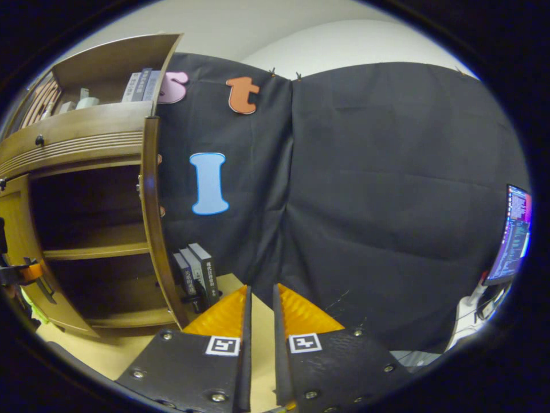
The point at <313, 273> and the point at <361, 256>: distance?
A: 4.1 inches
B: 0.7 inches
C: 2.3 inches
D: 1.3 inches
Answer:
A
Next: depth of the point at <307, 89> minus depth of the point at <361, 256>.
A: 5.3 inches
B: 3.0 inches
Answer:
B
need distance the point at <298, 117> to the point at <188, 273>
A: 15.0 inches
B: 9.7 inches
Answer:
A
What distance is the point at <188, 273> from the camera at?
A: 13.1 inches
B: 6.4 inches
Answer:
B
Would the point at <298, 117> be more than 6 inches from the camera in this shot?
A: No
B: Yes
Answer:
B
